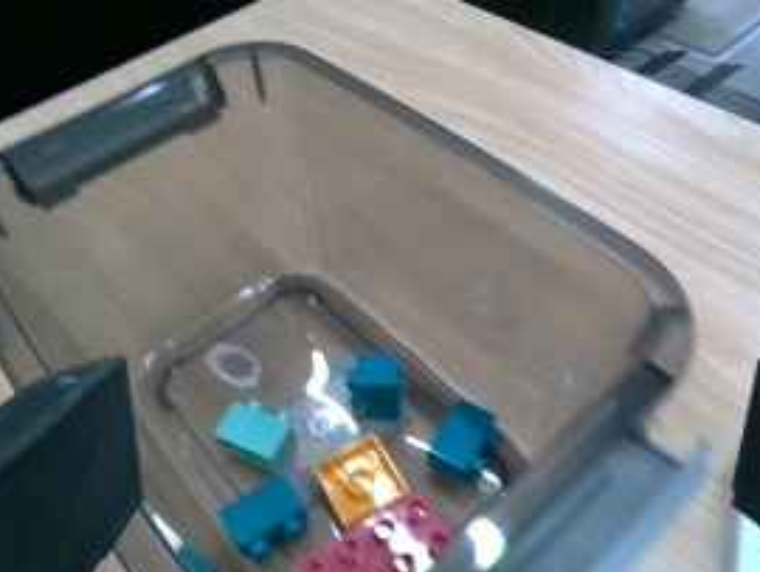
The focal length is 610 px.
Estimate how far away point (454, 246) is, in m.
0.249
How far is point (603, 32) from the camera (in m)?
1.432
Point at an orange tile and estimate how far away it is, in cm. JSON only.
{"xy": [358, 474], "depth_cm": 26.9}
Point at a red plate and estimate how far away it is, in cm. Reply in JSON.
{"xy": [378, 548], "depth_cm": 24.8}
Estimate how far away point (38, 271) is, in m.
0.256
